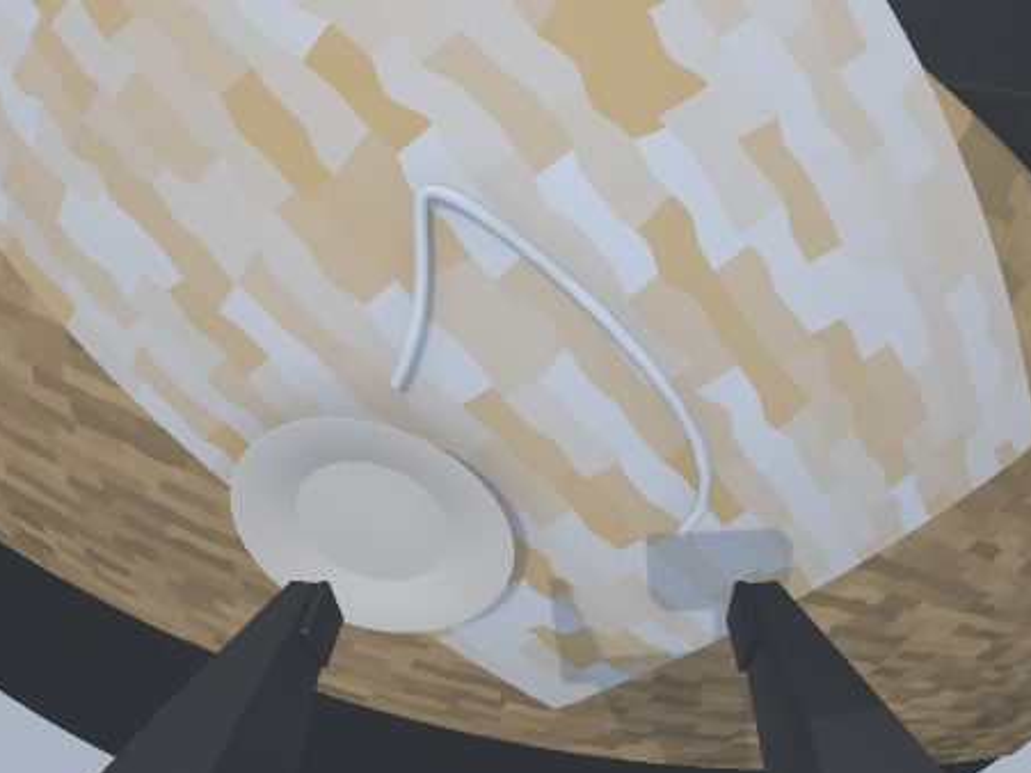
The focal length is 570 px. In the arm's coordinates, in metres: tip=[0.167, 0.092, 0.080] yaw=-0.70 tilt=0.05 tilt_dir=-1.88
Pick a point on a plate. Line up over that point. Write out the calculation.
Plate: pixel (373, 522)
Where the gripper would land: (542, 315)
Gap right in the image ≈ -0.095 m
Gap up in the image ≈ -0.111 m
Image right, in the arm's axes = (cos(yaw), sin(yaw)) = (cos(-0.70), sin(-0.70)) = (0.765, -0.644)
Image up, in the arm's axes = (-sin(yaw), cos(yaw)) = (0.644, 0.765)
Move = gap right × image right + gap up × image up = -0.095 × (0.765, -0.644) + (-0.111) × (0.644, 0.765) = (-0.144, -0.024) m
New position = tip + move = (0.167, 0.092) + (-0.144, -0.024) = (0.023, 0.068) m
Length of the move = √((-0.144)² + (-0.024)²) = 0.146 m
Already lined up (within 0.02 m)? 0.146 ≥ 0.02, so no
